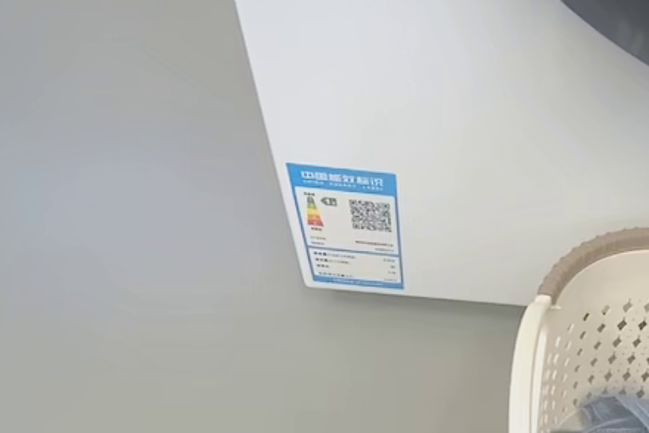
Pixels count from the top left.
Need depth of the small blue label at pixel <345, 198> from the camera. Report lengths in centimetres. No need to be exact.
45
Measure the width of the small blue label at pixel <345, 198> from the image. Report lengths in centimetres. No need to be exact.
7
